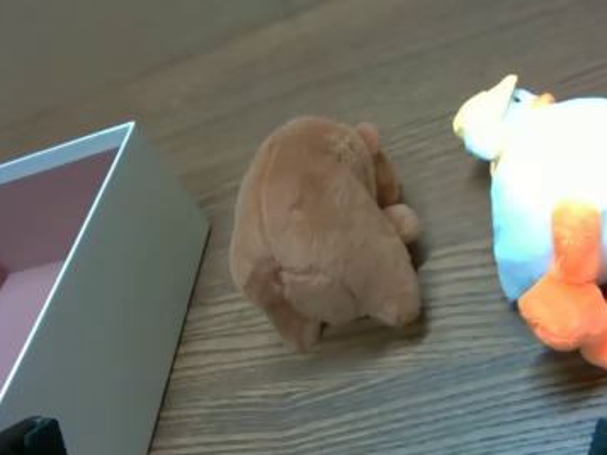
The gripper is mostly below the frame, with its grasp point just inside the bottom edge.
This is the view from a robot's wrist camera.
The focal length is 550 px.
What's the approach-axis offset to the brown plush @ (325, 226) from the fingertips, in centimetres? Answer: Around 14.4 cm
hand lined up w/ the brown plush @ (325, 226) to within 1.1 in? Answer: Yes
